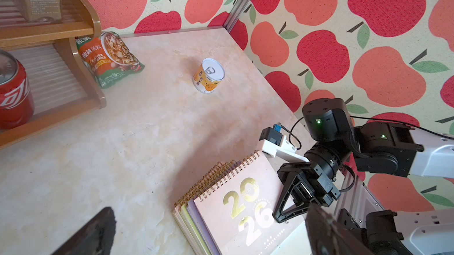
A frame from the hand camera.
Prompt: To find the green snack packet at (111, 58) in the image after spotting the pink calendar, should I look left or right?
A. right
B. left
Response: B

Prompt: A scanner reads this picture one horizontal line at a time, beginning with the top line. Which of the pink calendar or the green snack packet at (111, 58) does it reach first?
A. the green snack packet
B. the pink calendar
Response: A

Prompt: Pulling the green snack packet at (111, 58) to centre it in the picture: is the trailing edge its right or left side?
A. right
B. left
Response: B

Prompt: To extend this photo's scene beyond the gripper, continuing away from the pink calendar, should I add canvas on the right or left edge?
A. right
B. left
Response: B

